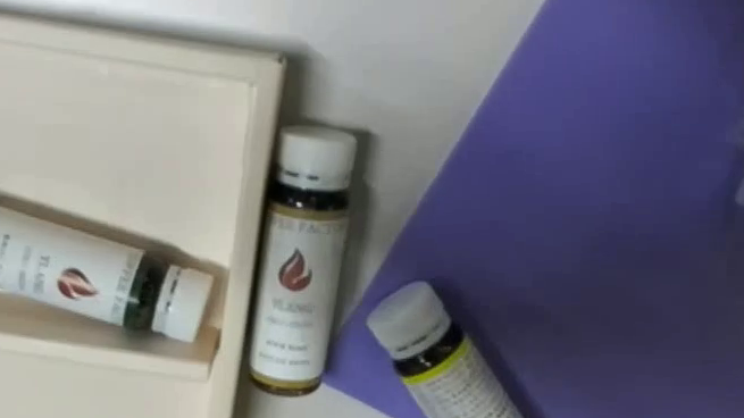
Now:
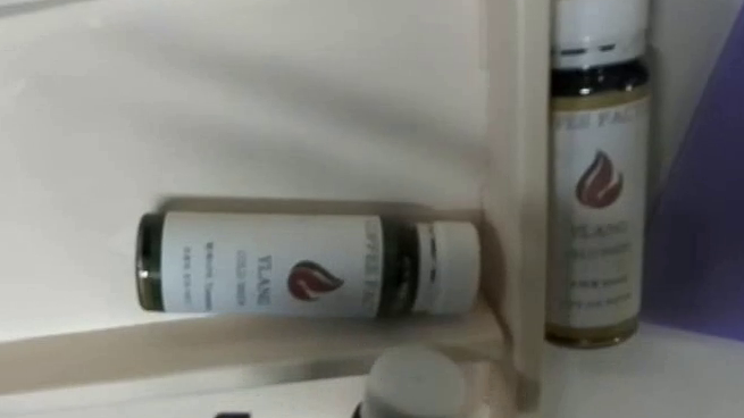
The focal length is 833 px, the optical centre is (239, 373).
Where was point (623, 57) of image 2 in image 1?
[327, 187]
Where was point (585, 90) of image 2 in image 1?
[299, 203]
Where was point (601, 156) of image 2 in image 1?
[298, 253]
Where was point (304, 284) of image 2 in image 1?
[70, 285]
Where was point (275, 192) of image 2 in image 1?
[77, 213]
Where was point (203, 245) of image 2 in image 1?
[2, 235]
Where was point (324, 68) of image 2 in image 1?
[128, 134]
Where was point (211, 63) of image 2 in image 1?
[47, 105]
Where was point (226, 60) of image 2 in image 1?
[58, 106]
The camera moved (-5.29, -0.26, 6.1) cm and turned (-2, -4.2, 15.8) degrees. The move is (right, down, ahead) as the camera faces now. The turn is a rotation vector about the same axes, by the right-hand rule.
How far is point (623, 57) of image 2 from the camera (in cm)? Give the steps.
In image 1: (327, 187)
Lens distortion: small
Corrected for the turn = (327, 187) rotated by (2, 4.2, -15.8) degrees = (330, 129)
Disparity in x = 330 − 623 = -293 px
Pixels from centre = 330 − 239 = 91 px
Depth = (focal length × move right − pixels from centre × move ahead) ÷ disparity = (833 × (-5.29) − 91 × 6.1) ÷ (-293) = (-4406.57 − 555.1) ÷ (-293) = -4961.67 ÷ (-293) = 16.9 cm
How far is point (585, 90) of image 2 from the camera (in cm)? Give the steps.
In image 1: (299, 203)
Lens distortion: small
Corrected for the turn = (299, 203) rotated by (2, 4.2, -15.8) degrees = (307, 153)
Disparity in x = 307 − 585 = -278 px
Pixels from centre = 307 − 239 = 68 px
Depth = (focal length × move right − pixels from centre × move ahead) ÷ disparity = (833 × (-5.29) − 68 × 6.1) ÷ (-278) = (-4406.57 − 414.8) ÷ (-278) = -4821.37 ÷ (-278) = 17.3 cm
